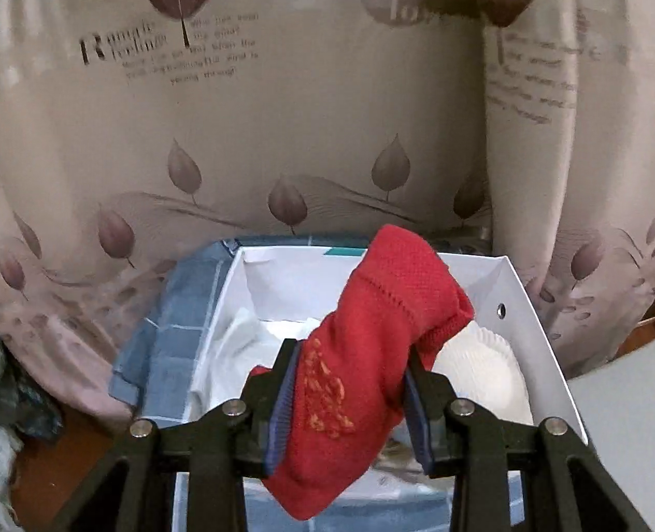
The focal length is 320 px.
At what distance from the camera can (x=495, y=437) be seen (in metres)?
0.061

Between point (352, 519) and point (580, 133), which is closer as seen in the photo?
point (352, 519)

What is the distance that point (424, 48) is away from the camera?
0.906 ft

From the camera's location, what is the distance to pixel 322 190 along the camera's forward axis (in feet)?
1.479

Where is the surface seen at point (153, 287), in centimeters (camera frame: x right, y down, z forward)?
(-31.7, 4.1, 51.8)

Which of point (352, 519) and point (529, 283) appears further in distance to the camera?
point (529, 283)

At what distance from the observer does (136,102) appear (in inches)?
12.48

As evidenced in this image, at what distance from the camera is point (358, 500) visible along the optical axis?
0.231 meters

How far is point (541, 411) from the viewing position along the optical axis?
0.218m

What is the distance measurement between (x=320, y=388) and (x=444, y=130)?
37.1 cm

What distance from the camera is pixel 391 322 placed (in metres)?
0.104

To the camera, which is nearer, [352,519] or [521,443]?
[521,443]

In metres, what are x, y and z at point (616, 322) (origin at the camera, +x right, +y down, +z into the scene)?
(0.654, 0.136, 0.492)

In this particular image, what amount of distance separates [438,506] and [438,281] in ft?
0.829

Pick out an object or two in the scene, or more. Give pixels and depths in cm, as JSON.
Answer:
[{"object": "blue checked cloth", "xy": [181, 318], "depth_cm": 38.6}, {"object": "leaf-printed curtain", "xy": [300, 111], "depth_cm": 35.2}, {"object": "red knitted garment", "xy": [378, 349], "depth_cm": 10.2}, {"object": "white box", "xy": [528, 318], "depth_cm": 26.5}]

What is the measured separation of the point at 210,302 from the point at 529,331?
38.4cm

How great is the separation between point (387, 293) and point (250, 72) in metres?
0.327

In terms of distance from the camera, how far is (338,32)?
0.272m
